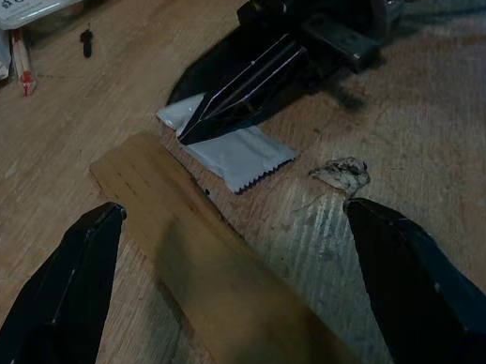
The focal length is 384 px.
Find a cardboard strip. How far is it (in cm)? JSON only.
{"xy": [198, 244], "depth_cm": 16.9}
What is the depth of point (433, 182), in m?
0.177
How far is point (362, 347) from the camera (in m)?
0.139
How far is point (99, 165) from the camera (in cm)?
20.8
